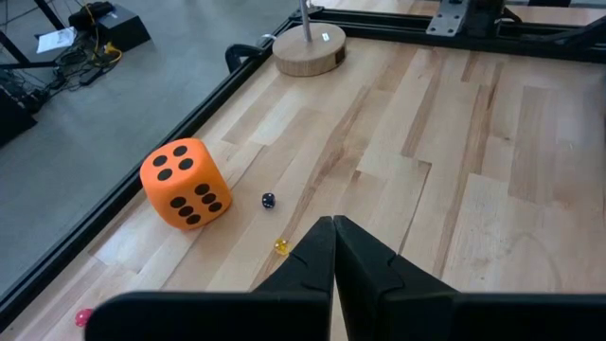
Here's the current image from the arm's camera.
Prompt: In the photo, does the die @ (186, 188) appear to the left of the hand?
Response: Yes.

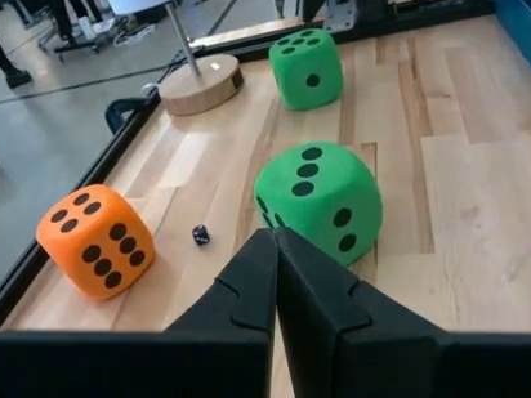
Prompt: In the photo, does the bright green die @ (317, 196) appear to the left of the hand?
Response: No.

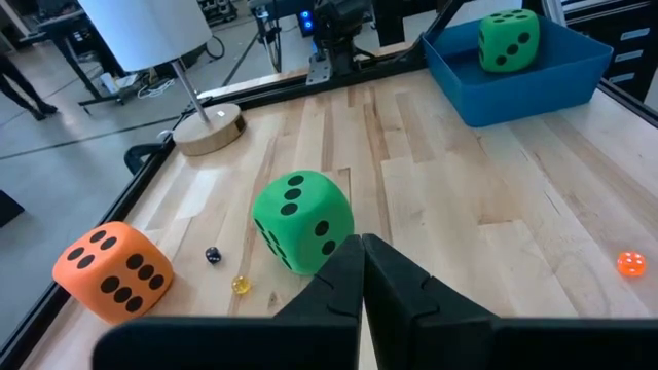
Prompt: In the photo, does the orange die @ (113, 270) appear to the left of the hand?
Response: Yes.

